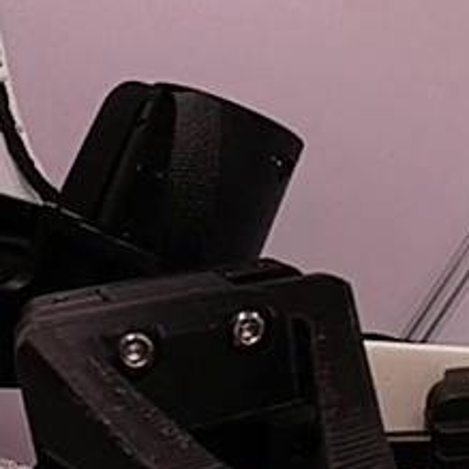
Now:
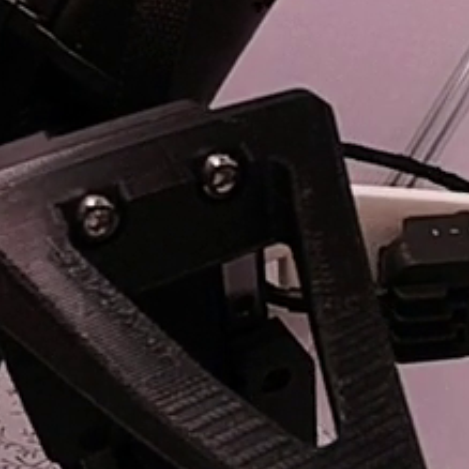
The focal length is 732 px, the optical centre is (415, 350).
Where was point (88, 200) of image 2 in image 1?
moved
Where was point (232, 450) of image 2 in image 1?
moved
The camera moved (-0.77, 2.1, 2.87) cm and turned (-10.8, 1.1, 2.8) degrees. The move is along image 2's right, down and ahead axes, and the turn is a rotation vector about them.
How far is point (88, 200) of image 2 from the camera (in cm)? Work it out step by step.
Same point in image 1: it moved, so can't triangulate
Estimated depth ~ 10.0 cm
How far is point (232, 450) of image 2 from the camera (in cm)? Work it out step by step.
Same point in image 1: it moved, so can't triangulate
Estimated depth ~ 8.7 cm
